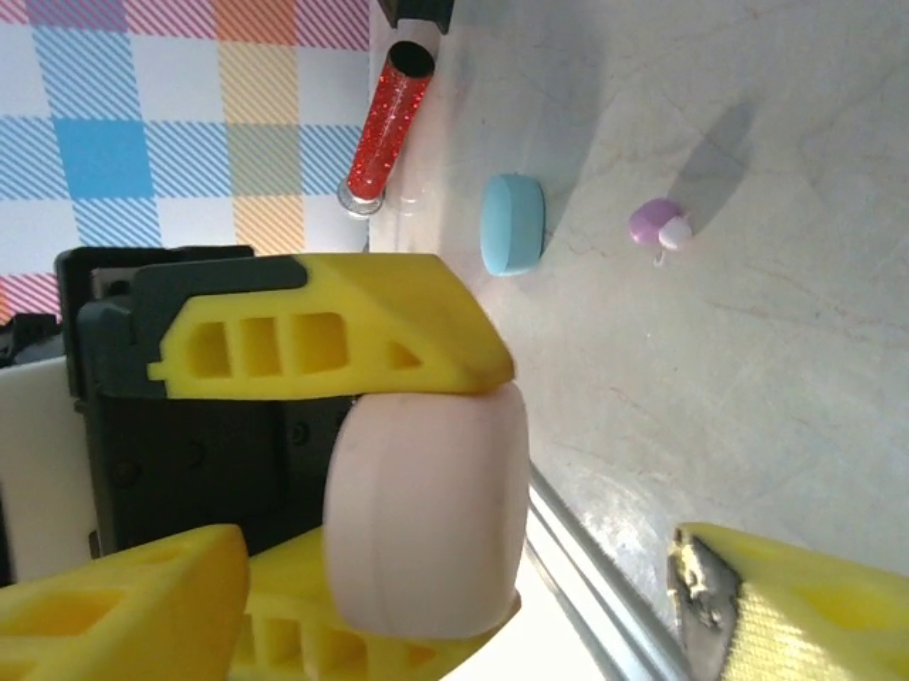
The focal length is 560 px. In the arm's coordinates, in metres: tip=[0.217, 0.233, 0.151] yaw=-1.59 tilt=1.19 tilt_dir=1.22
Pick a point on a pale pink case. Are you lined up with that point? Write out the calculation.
Pale pink case: at (426, 525)
Where the gripper would land if lowered straight down: (456, 552)
Gap right in the picture ≈ 0.008 m (measured parallel to the ground, though from here the point appears left of the landing spot)
Gap up in the picture ≈ 0.010 m
Picture right, in the arm's axes = (cos(yaw), sin(yaw)) = (cos(-1.59), sin(-1.59)) = (-0.019, -1.000)
Picture up, in the arm's axes = (-sin(yaw), cos(yaw)) = (1.000, -0.019)
Move = gap right × picture right + gap up × picture up = 0.008 × (-0.019, -1.000) + 0.010 × (1.000, -0.019) = (0.010, -0.008) m
Goal = tip + move = (0.217, 0.233) + (0.010, -0.008) = (0.227, 0.225) m
Distance to move = √(0.010² + (-0.008)²) = 0.013 m
Lined up (within 0.02 m)? 0.013 < 0.02, so yes
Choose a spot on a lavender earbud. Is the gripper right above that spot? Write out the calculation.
Lavender earbud: at (655, 223)
Where the gripper would land if lowered straight down: (456, 552)
Gap right in the picture ≈ -0.100 m (measured parallel to the ground, though from here the point appears right of the landing spot)
Gap up in the picture ≈ 0.061 m
Picture right, in the arm's axes = (cos(yaw), sin(yaw)) = (cos(-1.59), sin(-1.59)) = (-0.019, -1.000)
Picture up, in the arm's axes = (-sin(yaw), cos(yaw)) = (1.000, -0.019)
Move = gap right × picture right + gap up × picture up = -0.100 × (-0.019, -1.000) + 0.061 × (1.000, -0.019) = (0.063, 0.099) m
Goal = tip + move = (0.217, 0.233) + (0.063, 0.099) = (0.280, 0.332) m
Distance to move = √(0.063² + 0.099²) = 0.117 m
Lined up (within 0.02 m)? 0.117 ≥ 0.02, so no
